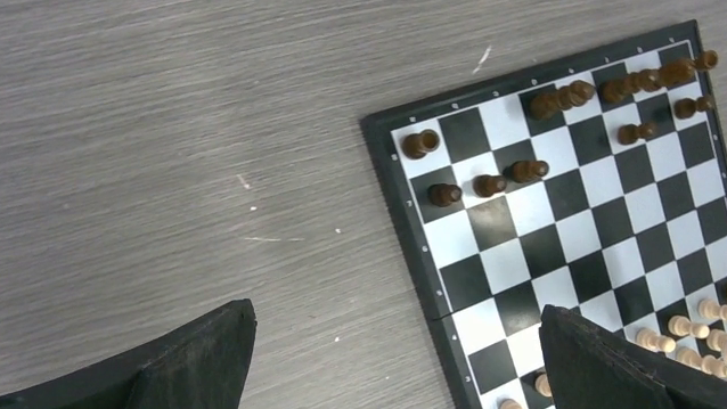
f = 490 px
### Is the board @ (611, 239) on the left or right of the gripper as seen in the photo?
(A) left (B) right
B

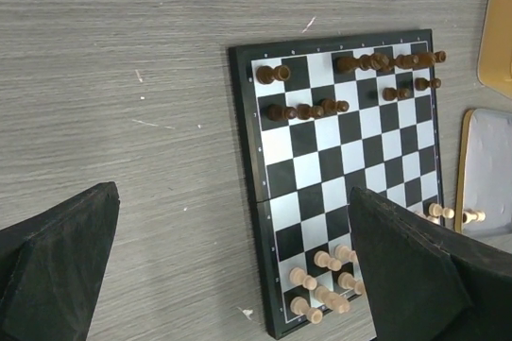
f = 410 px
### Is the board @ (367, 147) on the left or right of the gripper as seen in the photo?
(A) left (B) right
B

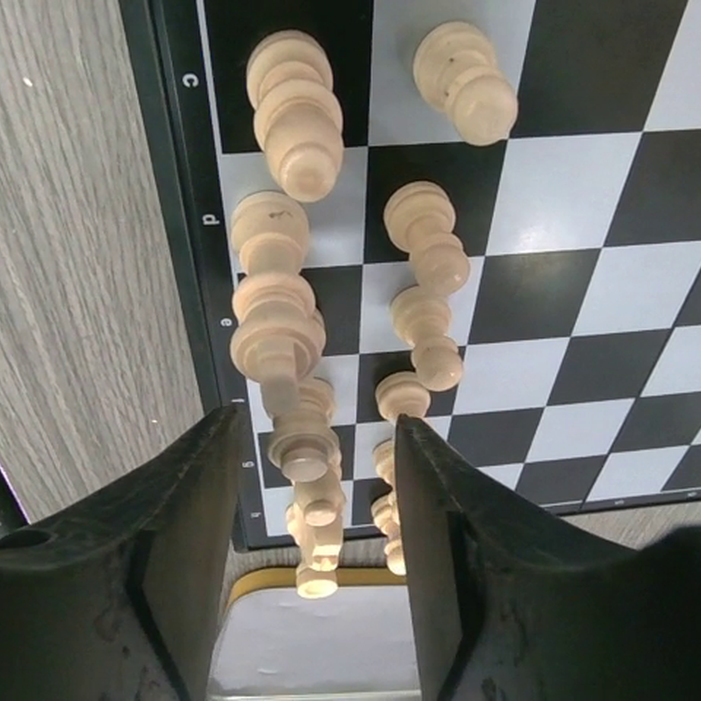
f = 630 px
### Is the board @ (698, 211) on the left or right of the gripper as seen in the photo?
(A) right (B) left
A

